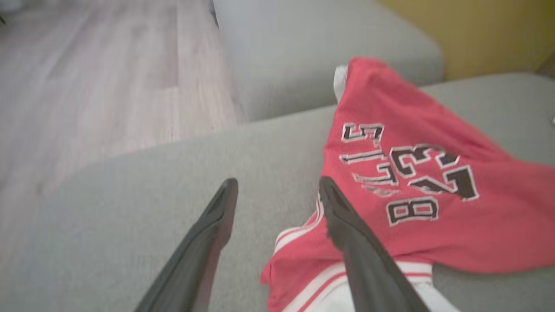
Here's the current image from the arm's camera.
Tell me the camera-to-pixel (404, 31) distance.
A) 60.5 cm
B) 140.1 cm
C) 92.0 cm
A
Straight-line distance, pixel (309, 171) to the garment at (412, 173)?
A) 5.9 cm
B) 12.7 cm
B
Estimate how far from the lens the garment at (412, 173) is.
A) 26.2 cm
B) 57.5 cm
A
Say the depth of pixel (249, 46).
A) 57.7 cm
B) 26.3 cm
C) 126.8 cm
A
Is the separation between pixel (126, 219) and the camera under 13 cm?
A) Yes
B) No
B
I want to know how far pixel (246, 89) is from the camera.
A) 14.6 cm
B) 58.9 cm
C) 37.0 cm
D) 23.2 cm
B
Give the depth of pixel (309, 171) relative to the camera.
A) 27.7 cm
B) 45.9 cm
A
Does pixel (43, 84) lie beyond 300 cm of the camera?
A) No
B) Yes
A
